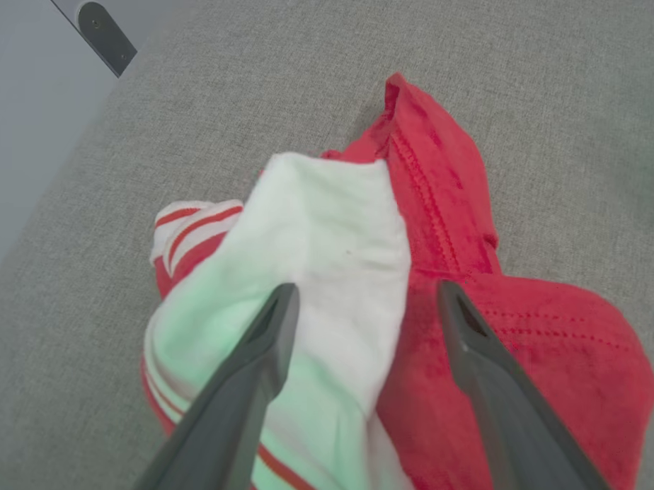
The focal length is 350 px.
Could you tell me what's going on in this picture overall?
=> A gripper's two dark fingers reach toward a crumpled pile of fabric on a grey, textured surface. The pile includes plain red cloth with visible stitching, a pale mint-white piece, and some white cloth with red stripes. A smooth pale grey panel with a dark fitting shows in the upper left corner.
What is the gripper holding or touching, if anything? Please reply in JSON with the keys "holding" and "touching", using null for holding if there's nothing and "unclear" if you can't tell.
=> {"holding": null, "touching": "unclear"}
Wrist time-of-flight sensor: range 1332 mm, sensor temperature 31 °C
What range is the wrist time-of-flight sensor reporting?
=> The wrist time-of-flight sensor reports a range of 1332 mm.
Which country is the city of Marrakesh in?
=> Morocco
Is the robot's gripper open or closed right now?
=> It's open.
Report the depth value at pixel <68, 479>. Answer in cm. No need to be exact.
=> 14 cm.
